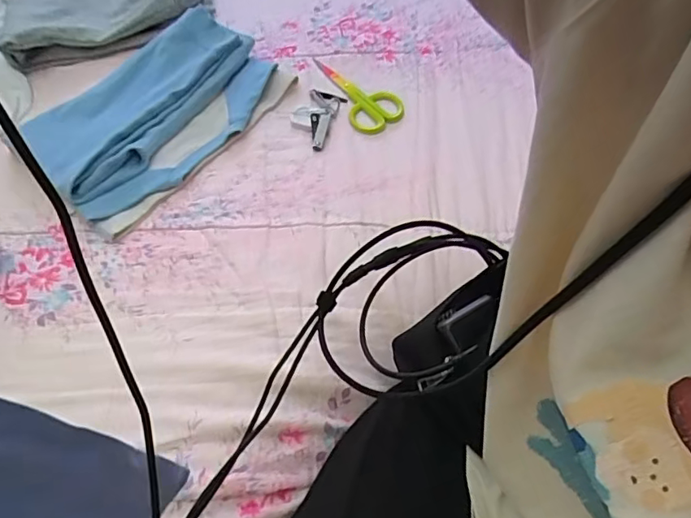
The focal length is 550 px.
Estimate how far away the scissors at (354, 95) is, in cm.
75.3
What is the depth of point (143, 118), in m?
0.694
